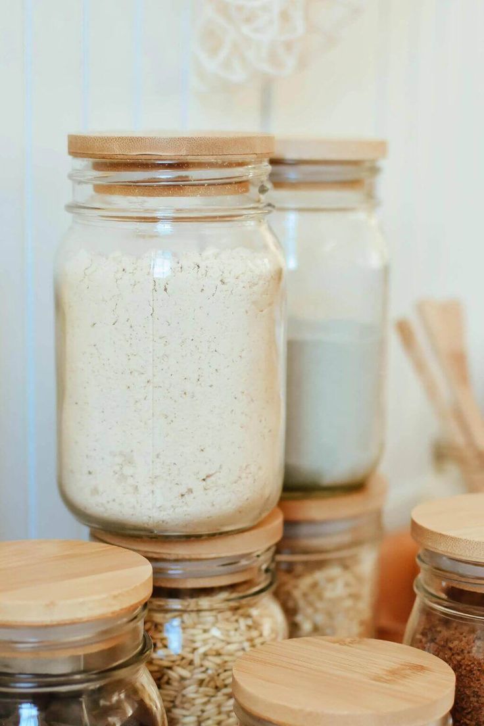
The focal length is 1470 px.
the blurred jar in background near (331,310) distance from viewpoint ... 30 in
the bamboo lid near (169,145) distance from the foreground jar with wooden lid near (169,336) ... 3 in
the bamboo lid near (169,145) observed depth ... 24 in
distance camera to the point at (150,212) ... 25 in
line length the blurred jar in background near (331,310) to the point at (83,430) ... 7 in
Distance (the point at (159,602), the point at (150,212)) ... 7 in
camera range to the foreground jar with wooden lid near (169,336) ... 24 in
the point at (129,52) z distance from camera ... 30 in
